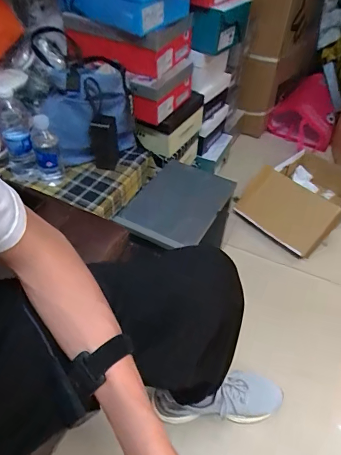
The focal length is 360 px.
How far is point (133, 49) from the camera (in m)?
1.024
